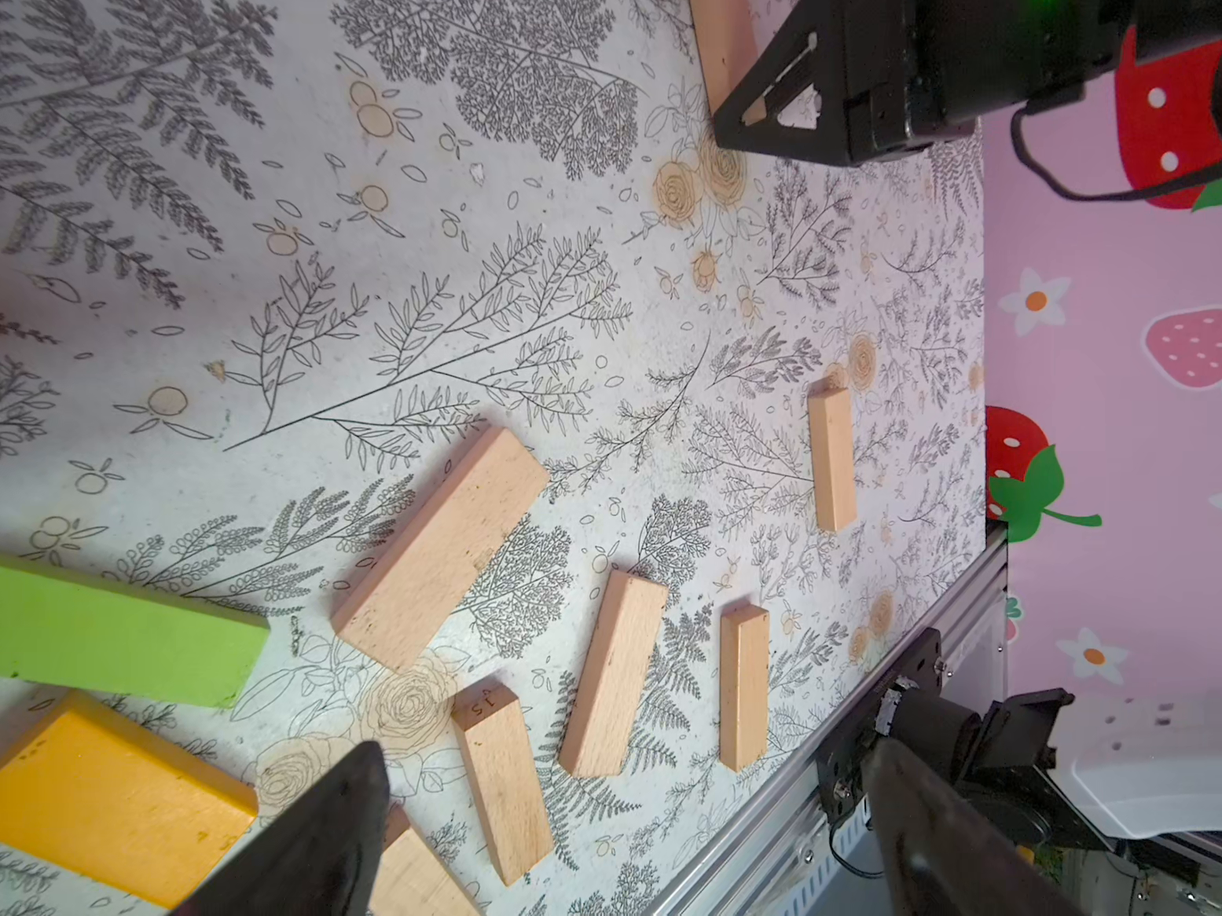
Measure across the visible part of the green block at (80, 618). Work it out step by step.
Physical size ≈ 2.8 cm
Edge pixels: (71, 685), (87, 575)
Size in pixels = sqrt((87 - 71)^2 + (685 - 575)^2) = 111 px
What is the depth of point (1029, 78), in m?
0.16
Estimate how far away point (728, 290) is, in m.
0.29
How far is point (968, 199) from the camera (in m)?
0.48
